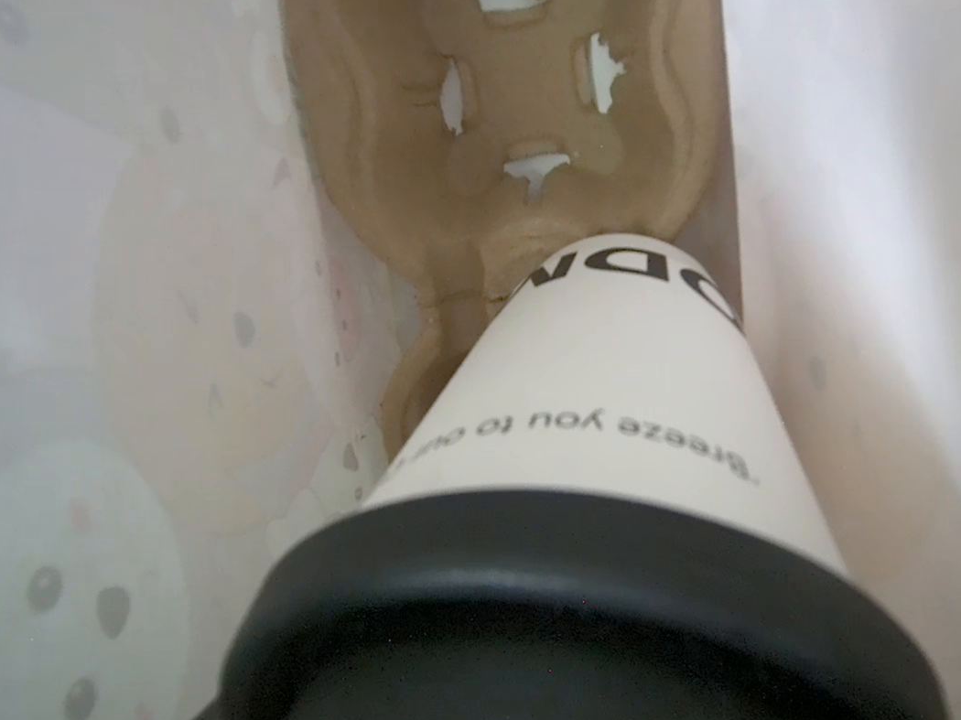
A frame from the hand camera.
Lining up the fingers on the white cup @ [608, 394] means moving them 0.5 centimetres right and 4.3 centimetres up.
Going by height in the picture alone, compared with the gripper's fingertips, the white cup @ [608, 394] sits higher.
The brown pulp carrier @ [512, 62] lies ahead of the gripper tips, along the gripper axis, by 14.0 centimetres.
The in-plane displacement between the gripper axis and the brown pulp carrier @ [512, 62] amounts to 1.9 centimetres left and 7.0 centimetres up.
